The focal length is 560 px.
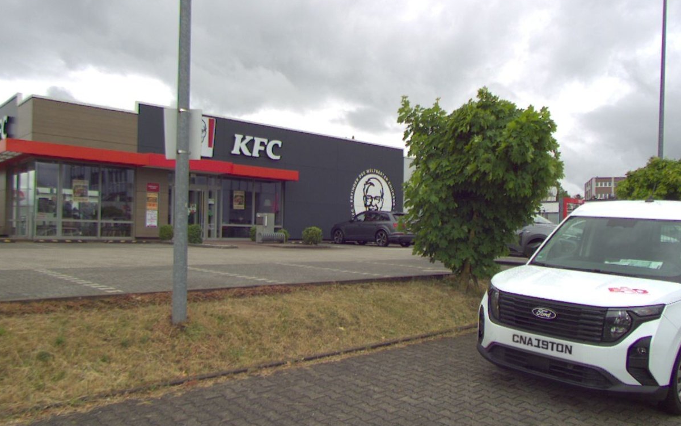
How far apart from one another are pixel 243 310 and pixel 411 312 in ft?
8.14

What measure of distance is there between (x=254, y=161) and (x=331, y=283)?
67.0ft

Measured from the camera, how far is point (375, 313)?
24.0ft

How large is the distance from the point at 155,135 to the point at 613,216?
2145 centimetres

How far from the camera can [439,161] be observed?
8.33 m

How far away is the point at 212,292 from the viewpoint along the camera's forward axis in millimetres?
6576

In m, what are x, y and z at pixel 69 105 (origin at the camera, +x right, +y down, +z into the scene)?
(-10.54, -4.03, 21.78)

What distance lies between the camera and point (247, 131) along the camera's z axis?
89.8ft

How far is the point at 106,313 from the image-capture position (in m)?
5.53

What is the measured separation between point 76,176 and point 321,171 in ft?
41.6

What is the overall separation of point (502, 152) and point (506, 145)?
10cm

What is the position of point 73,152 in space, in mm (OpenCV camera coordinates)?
(-9936, -2181, 20859)

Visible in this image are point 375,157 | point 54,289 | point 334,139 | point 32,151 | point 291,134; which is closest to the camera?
point 54,289

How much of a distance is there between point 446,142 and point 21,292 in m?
6.21

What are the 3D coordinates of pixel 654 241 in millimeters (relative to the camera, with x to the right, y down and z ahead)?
(4344, 389, 7873)

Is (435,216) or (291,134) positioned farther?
(291,134)

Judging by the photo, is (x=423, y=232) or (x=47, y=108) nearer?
(x=423, y=232)

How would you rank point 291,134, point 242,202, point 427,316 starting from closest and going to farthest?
1. point 427,316
2. point 242,202
3. point 291,134

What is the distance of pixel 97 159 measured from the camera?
73.7ft

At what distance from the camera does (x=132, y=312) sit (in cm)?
570

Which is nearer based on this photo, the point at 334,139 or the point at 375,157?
the point at 334,139

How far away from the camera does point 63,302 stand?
5.47 meters

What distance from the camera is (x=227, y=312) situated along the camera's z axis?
622 cm
